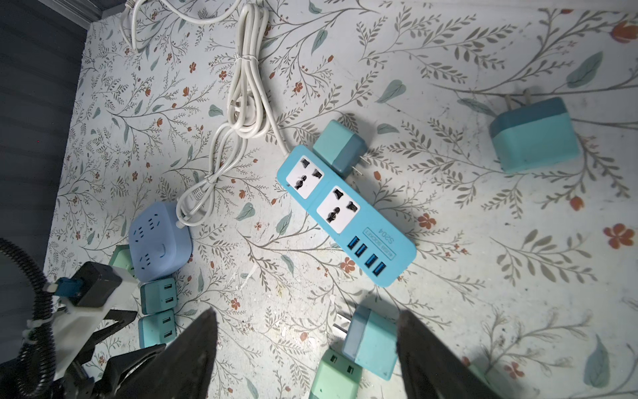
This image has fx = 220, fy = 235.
- Length of the blue power strip?
Options: 40.6 centimetres | 15.7 centimetres | 25.3 centimetres | 65.1 centimetres
- 15.7 centimetres
- Can you estimate how wide the blue power strip actually is?
Options: 2.4 centimetres | 4.7 centimetres
- 4.7 centimetres
- what depth is the teal plug at column 158, row 293 at
Options: 32.4 centimetres | 15.5 centimetres
- 32.4 centimetres
